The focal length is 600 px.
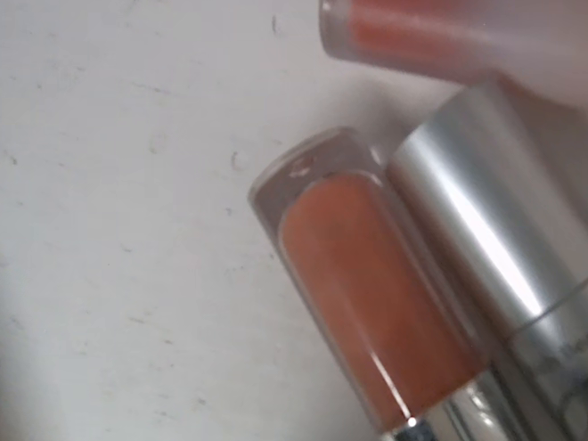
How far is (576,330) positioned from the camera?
8.4cm

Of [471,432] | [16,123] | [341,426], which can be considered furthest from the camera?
[16,123]

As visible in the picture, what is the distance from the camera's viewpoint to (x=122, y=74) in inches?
5.00

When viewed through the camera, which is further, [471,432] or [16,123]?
[16,123]

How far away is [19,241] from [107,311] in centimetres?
2.3

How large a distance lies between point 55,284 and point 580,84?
0.344ft

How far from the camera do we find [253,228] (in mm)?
117

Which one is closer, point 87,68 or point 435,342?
point 435,342

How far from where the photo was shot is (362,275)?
0.10 meters

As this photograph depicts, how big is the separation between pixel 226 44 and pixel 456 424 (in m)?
0.08

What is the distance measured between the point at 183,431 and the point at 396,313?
0.05 meters

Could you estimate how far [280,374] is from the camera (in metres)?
0.11

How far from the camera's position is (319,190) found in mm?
98

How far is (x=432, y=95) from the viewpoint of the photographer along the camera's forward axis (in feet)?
0.36

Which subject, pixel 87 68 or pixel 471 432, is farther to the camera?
pixel 87 68

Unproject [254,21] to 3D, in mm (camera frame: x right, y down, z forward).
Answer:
(-6, -35, 120)

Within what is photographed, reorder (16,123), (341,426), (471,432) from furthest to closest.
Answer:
(16,123), (341,426), (471,432)

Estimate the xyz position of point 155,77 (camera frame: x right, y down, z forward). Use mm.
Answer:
(-26, -25, 125)

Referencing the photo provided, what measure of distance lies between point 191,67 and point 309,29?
0.078 feet

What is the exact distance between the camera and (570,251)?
3.34 inches

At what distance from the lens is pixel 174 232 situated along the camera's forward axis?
122mm

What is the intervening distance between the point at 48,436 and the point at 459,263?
91 millimetres

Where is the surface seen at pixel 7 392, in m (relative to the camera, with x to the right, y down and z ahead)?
(-0.058, 0.034, 0.131)
